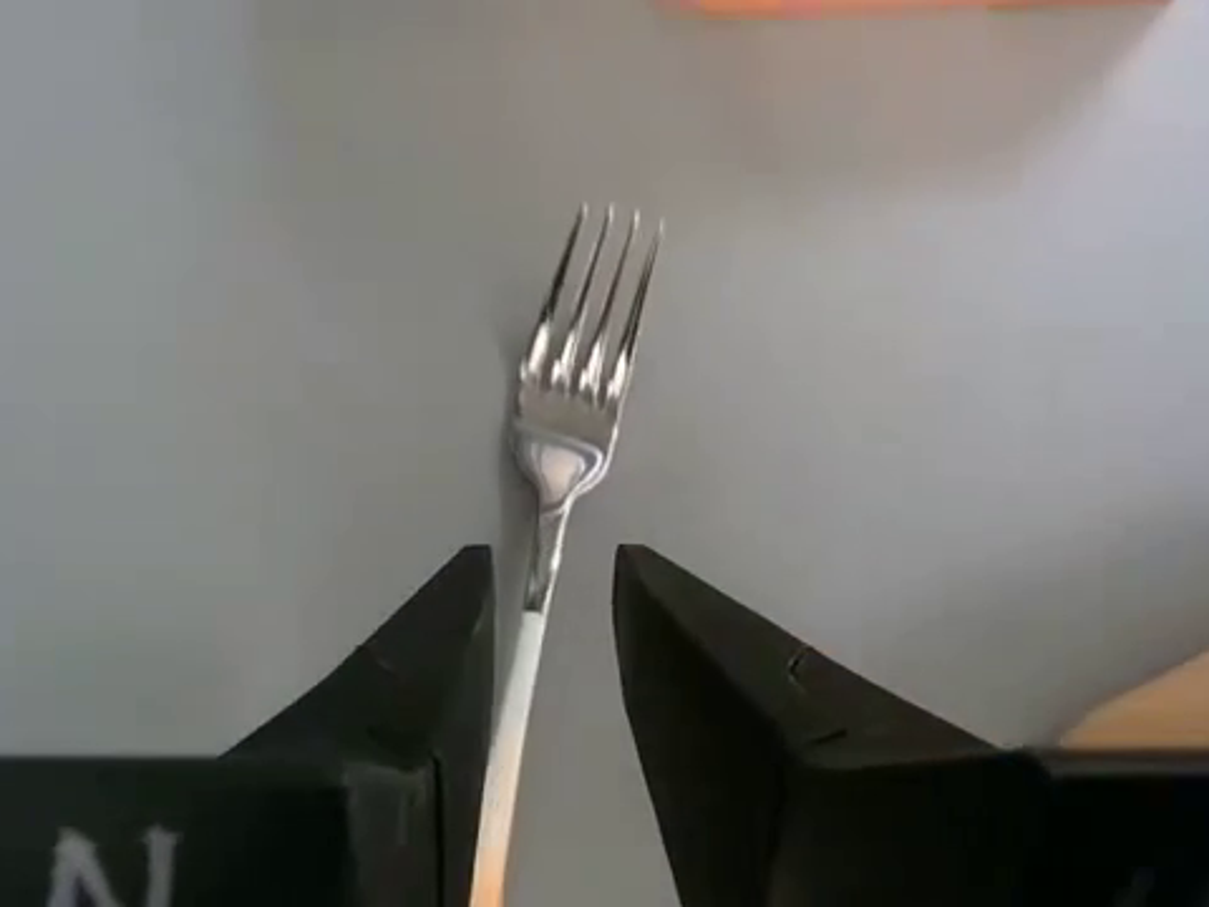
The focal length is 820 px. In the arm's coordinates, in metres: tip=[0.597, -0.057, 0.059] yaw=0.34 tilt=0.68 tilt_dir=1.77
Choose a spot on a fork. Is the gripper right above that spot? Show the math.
Fork: at (562, 454)
Spot straight below the gripper: (531, 619)
Error right in the image ≈ 0.006 m
Error up in the image ≈ 0.031 m
Image right, in the arm's axes = (cos(yaw), sin(yaw)) = (cos(0.34), sin(0.34)) = (0.943, 0.333)
Image up, in the arm's axes = (-sin(yaw), cos(yaw)) = (-0.333, 0.943)
Move = error right × image right + error up × image up = 0.006 × (0.943, 0.333) + 0.031 × (-0.333, 0.943) = (-0.005, 0.031) m
New position = tip + move = (0.597, -0.057) + (-0.005, 0.031) = (0.592, -0.026) m
Distance to move = √((-0.005)² + 0.031²) = 0.031 m
Lined up (within 0.02 m)? 0.031 ≥ 0.02, so no
